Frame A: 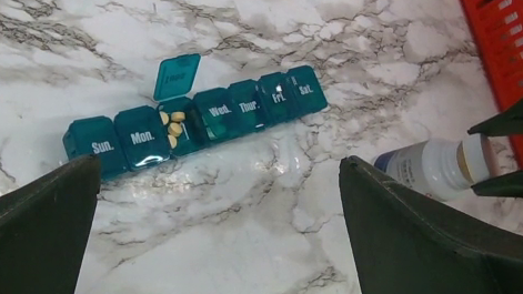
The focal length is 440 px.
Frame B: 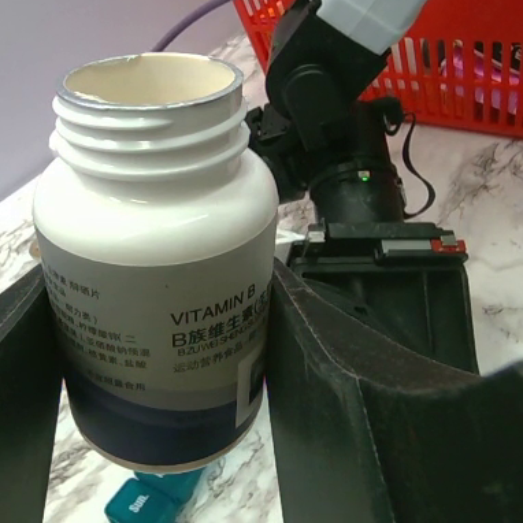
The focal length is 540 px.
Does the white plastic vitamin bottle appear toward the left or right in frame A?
Right.
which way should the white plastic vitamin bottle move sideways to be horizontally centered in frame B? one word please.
Right.
